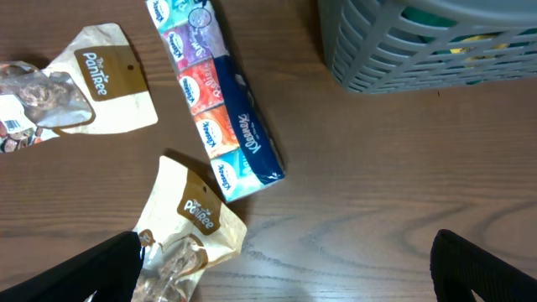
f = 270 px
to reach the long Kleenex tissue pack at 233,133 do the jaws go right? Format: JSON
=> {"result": false}
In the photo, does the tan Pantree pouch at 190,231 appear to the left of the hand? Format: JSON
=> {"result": true}
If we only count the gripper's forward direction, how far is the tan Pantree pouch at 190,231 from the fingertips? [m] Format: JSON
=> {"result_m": 0.183}
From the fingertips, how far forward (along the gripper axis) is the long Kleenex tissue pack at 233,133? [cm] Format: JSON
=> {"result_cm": 21.1}
